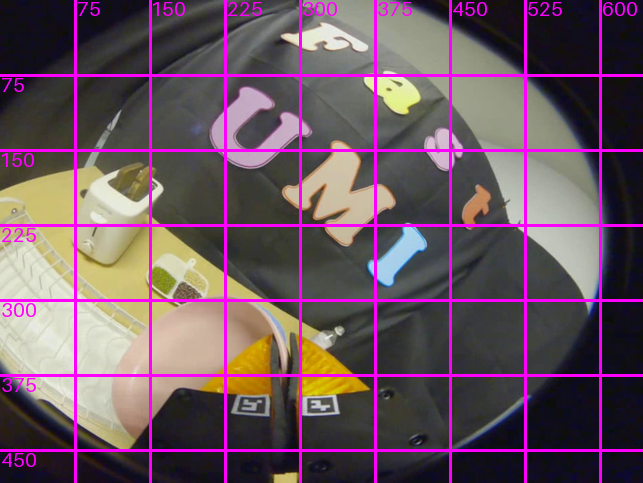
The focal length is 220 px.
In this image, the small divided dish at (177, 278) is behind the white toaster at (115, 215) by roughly 0.212 metres.
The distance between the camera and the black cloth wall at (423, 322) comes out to 0.984 metres.
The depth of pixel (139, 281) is 0.370 metres.
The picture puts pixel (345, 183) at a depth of 0.749 metres.
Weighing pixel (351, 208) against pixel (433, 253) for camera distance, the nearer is pixel (351, 208).
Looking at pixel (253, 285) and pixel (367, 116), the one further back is pixel (253, 285).
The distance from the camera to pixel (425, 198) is 0.837 metres.
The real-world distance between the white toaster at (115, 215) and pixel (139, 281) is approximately 0.204 metres.
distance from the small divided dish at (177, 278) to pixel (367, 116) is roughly 0.863 metres
